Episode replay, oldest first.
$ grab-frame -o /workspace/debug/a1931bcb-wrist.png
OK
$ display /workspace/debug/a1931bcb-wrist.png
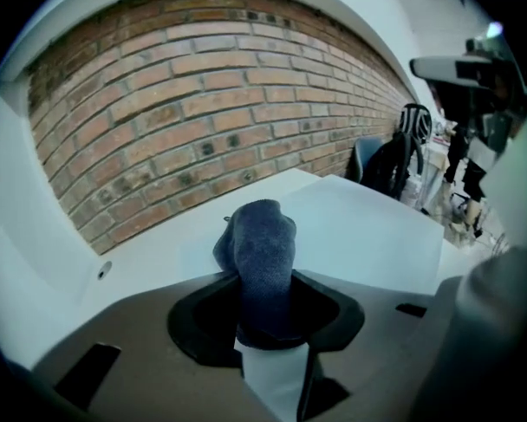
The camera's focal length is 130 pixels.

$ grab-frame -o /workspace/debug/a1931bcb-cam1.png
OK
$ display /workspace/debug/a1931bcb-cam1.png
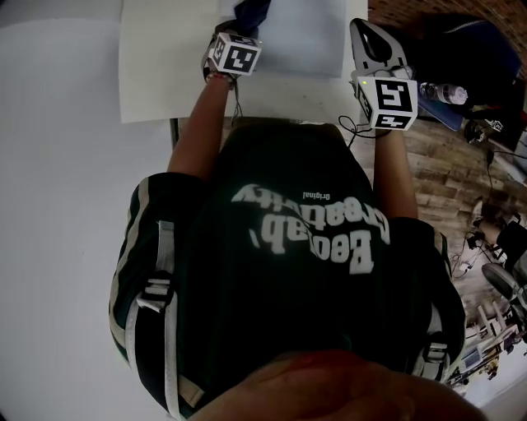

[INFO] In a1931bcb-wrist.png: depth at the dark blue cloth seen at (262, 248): 93 mm
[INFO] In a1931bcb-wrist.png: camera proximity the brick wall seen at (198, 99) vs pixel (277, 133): The brick wall seen at (198, 99)
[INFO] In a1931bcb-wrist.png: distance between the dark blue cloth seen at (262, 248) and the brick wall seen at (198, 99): 380 mm
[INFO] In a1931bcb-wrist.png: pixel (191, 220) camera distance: 324 mm
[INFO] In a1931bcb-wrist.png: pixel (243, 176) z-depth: 413 mm
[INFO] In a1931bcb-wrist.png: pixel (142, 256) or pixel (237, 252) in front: Pixel (237, 252)
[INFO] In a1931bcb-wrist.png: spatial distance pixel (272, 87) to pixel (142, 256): 594 mm
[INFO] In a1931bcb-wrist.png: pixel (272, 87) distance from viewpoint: 310 mm
